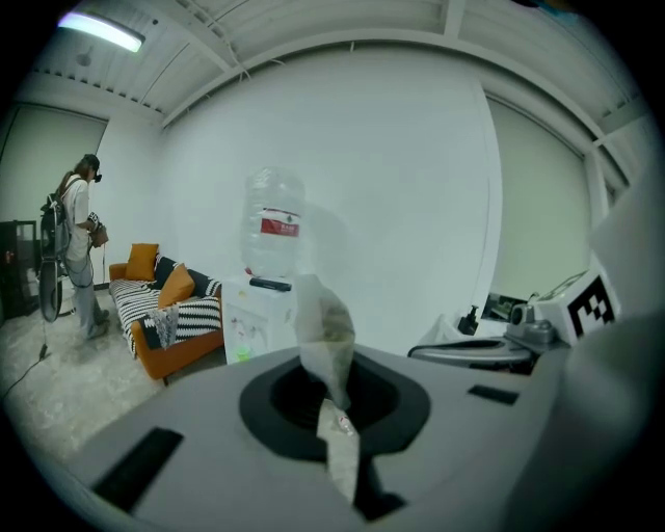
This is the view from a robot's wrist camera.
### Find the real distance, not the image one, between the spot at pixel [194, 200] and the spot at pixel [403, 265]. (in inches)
roughly 70.9 inches

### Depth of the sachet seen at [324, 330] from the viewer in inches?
The depth is 2.9 inches.

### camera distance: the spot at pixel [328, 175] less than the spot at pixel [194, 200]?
Yes

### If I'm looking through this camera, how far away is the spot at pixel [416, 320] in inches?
About 28.8 inches.

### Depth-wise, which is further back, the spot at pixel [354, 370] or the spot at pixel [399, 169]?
The spot at pixel [399, 169] sits farther back.

